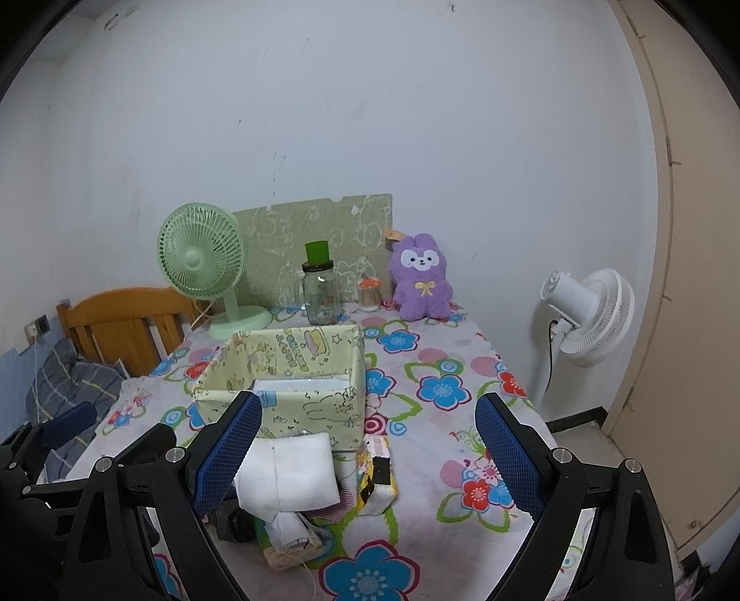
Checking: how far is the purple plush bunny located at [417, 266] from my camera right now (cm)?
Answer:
63.8 cm.
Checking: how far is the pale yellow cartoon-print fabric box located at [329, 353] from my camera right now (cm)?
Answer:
41.7 cm.
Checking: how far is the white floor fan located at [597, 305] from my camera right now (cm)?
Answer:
57.0 cm.
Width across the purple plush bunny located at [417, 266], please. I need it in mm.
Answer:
120 mm.
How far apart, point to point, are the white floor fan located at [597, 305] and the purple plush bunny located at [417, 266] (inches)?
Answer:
19.8 in.
